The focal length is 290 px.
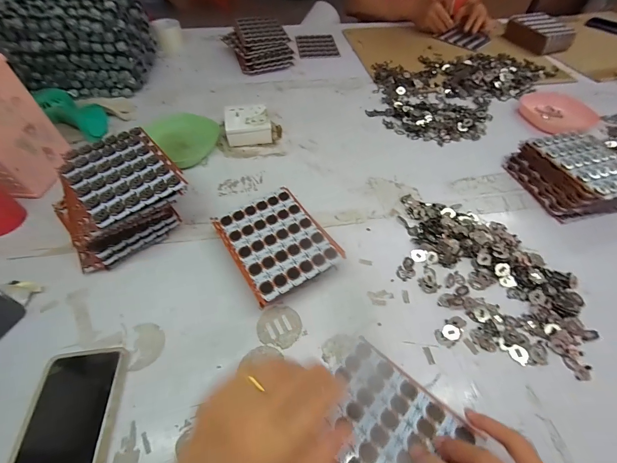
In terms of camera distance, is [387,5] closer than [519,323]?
No

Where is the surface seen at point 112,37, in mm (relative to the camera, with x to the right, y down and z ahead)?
(-407, -403, 603)

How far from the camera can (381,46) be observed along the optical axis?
876 millimetres

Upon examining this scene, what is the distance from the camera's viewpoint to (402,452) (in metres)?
0.276

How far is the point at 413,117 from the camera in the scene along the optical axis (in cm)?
63.6

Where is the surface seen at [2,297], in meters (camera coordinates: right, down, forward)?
(-0.366, 0.079, 0.348)

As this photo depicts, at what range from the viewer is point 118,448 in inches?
11.20

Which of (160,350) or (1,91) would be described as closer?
(160,350)

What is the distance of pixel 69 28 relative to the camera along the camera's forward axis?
581 mm

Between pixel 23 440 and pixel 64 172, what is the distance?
307 millimetres

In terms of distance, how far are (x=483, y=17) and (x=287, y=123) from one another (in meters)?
0.784

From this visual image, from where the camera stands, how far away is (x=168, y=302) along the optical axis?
1.259 feet

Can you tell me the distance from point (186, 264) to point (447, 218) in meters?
0.405

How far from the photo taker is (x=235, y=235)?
0.389m

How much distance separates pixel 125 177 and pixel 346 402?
39.1 centimetres

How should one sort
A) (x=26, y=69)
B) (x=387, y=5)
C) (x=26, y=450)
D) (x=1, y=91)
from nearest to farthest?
(x=26, y=450) → (x=1, y=91) → (x=26, y=69) → (x=387, y=5)

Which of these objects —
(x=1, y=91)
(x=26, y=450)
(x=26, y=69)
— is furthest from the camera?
(x=26, y=69)

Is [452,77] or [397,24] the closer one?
[452,77]

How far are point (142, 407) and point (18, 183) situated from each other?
42.4cm

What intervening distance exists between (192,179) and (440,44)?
847 millimetres

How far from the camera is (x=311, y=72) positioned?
2.520 ft

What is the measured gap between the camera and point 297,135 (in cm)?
60.7

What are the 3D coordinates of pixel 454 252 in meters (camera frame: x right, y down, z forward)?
(0.213, 0.031, 0.424)
